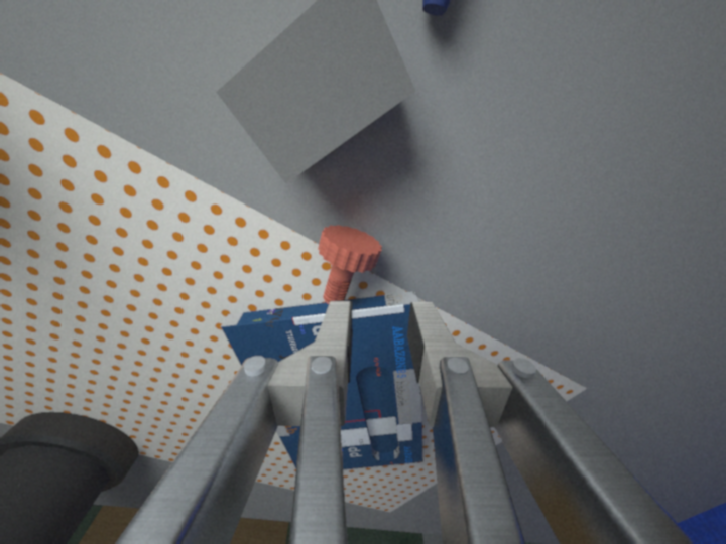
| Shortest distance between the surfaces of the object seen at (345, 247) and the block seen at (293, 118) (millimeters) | 25 |
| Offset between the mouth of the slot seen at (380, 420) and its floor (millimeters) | 6 |
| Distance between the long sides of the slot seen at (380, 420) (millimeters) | 23 |
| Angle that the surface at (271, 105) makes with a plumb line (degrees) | 90 |
